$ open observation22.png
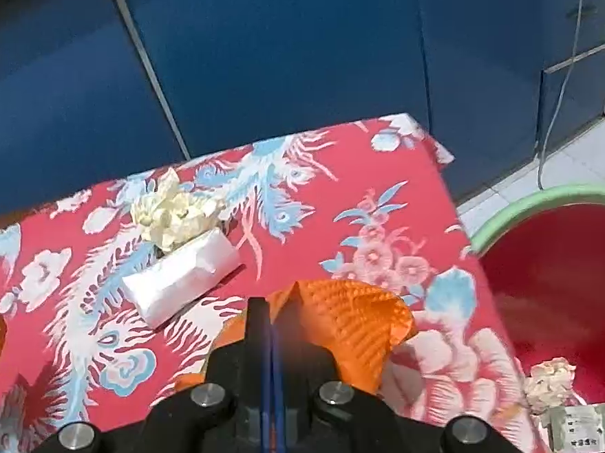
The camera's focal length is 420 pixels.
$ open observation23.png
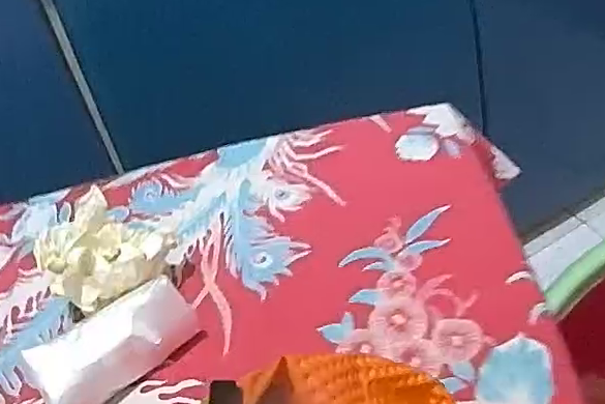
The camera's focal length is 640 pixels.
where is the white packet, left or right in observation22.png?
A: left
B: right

A

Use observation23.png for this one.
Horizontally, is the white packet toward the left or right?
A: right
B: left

B

